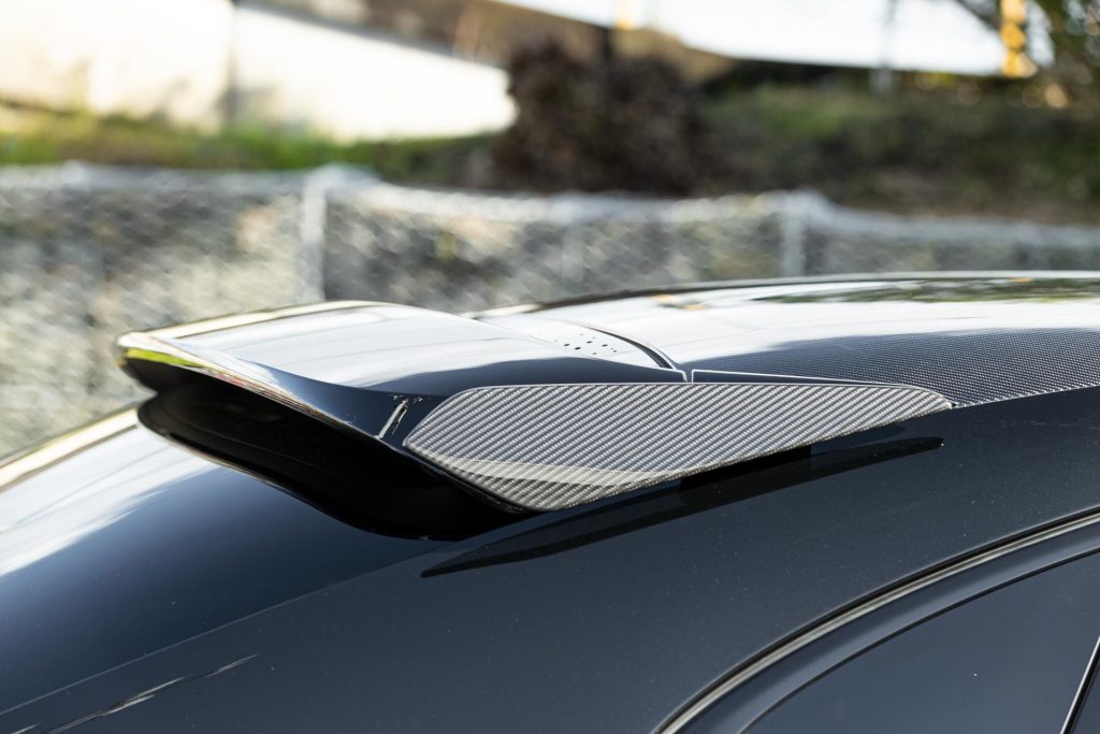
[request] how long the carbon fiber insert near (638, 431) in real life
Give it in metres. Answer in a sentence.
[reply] From one end to the other, the carbon fiber insert near (638, 431) is roughly 0.45 meters.
